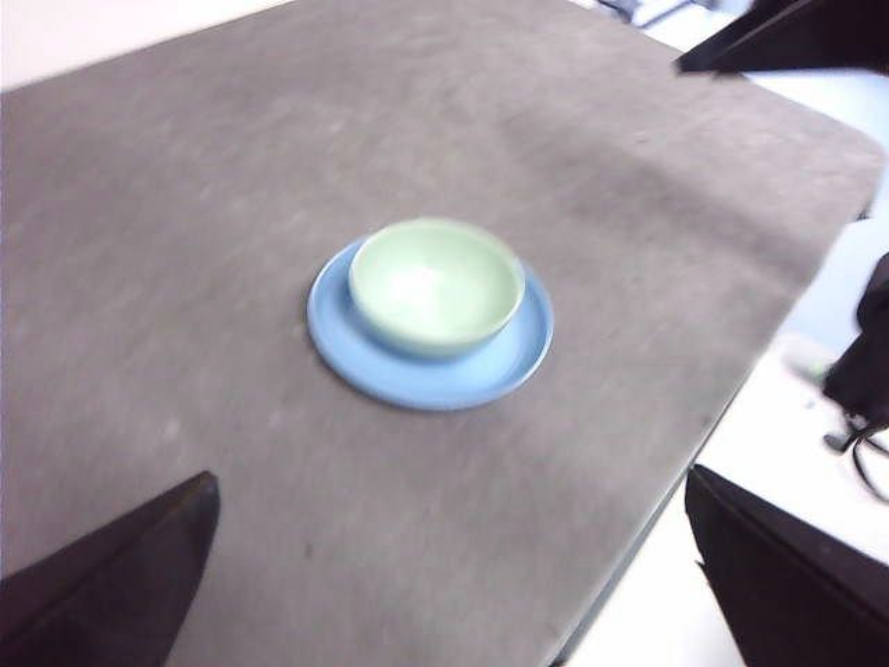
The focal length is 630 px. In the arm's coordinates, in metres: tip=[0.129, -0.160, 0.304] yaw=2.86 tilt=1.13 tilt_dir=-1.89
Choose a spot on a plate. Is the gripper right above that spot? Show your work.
Plate: at (418, 382)
Going straight down, the gripper lands: below the picture
Error right in the picture ≈ -0.007 m
Error up in the picture ≈ 0.250 m
Picture right, in the arm's axes = (cos(yaw), sin(yaw)) = (cos(2.86), sin(2.86)) = (-0.961, 0.278)
Picture up, in the arm's axes = (-sin(yaw), cos(yaw)) = (-0.278, -0.961)
Move = error right × picture right + error up × picture up = -0.007 × (-0.961, 0.278) + 0.250 × (-0.278, -0.961) = (-0.063, -0.242) m
Goal = tip + move = (0.129, -0.160) + (-0.063, -0.242) = (0.066, -0.402) m
Length of the move = √((-0.063)² + (-0.242)²) = 0.250 m
Lined up (within 0.02 m)? 0.250 ≥ 0.02, so no
